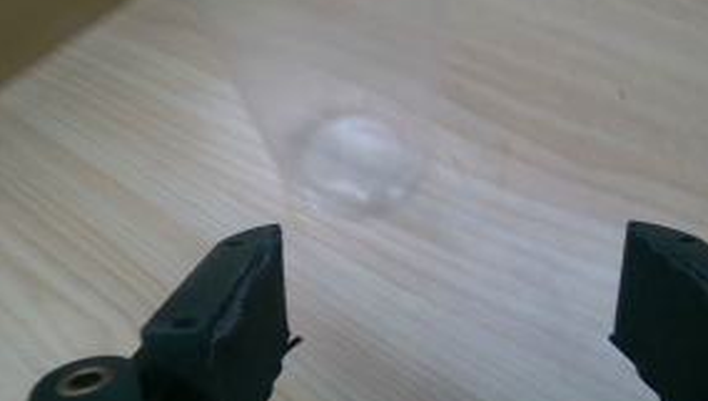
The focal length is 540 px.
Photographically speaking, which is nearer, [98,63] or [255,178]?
[255,178]

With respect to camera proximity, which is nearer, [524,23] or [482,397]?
[482,397]

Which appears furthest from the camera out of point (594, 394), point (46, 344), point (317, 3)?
point (46, 344)

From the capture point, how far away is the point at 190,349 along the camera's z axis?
0.07 metres

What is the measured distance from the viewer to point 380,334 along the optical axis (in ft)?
0.48

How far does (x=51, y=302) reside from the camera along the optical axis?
163 millimetres

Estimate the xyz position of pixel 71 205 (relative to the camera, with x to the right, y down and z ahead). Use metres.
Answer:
(-0.090, 0.002, 0.183)

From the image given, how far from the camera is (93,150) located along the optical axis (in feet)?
0.64

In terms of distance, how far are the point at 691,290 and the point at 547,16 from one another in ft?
0.56

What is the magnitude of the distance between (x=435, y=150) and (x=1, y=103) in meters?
0.16

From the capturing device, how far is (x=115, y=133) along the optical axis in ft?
0.65

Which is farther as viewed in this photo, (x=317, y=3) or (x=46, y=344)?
(x=46, y=344)

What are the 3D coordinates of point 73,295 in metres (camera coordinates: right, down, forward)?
(-0.081, 0.028, 0.164)

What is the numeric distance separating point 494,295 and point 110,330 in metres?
0.11

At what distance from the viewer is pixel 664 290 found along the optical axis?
80 millimetres

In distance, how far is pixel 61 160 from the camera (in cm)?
19.4

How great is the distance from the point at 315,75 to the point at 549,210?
89 millimetres

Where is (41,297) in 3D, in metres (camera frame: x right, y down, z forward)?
(-0.090, 0.028, 0.165)

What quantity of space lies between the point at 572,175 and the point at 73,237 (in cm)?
15.9

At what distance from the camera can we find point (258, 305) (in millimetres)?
81

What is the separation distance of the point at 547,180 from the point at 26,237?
16.5 cm

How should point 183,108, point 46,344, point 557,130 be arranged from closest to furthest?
1. point 46,344
2. point 557,130
3. point 183,108

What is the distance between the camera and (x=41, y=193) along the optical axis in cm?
18.7
